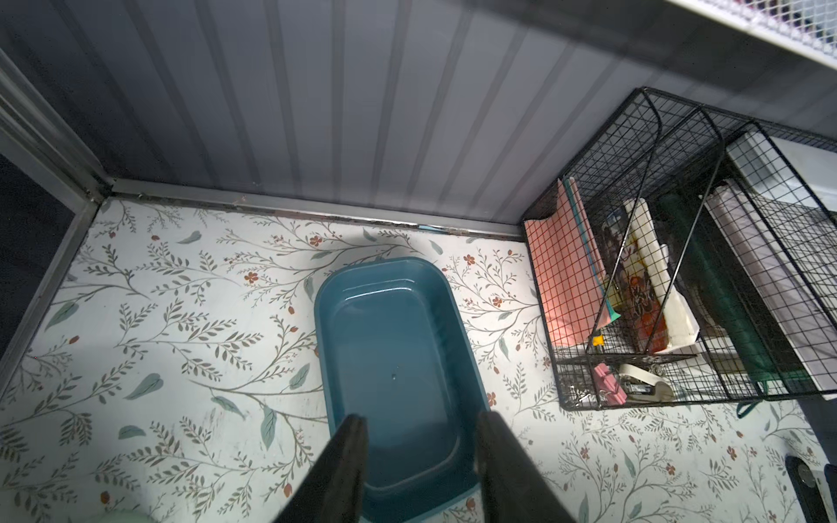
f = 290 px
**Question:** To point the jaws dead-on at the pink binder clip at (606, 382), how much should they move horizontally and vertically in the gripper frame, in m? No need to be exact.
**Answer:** 0.26 m right / 0.23 m down.

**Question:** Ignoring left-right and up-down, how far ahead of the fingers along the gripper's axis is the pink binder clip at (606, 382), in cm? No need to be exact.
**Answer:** 23 cm.

